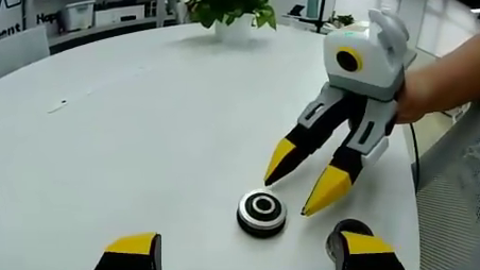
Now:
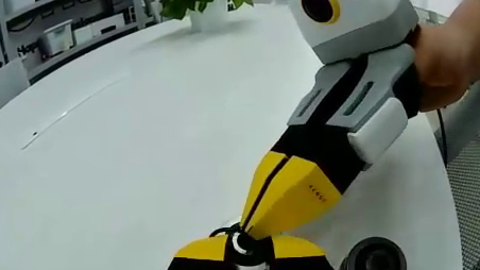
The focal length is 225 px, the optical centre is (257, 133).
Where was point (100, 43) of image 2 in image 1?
[121, 29]
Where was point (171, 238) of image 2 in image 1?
[204, 200]
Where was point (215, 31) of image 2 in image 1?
[236, 44]
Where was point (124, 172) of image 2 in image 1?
[162, 148]
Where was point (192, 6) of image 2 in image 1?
[220, 18]
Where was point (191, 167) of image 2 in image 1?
[221, 153]
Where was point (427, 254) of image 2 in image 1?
[391, 242]
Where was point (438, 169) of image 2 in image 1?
[408, 188]
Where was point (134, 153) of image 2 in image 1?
[171, 135]
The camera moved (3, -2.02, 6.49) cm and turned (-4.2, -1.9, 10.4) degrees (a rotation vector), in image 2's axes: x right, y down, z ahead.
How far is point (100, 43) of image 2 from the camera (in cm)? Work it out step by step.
Match in image 1: (121, 29)
Lens distortion: too large to triangulate
Estimated depth ≈ 191.0 cm
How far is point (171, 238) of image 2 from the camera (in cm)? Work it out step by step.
Match in image 1: (204, 200)
Lens distortion: too large to triangulate
Estimated depth ≈ 13.9 cm
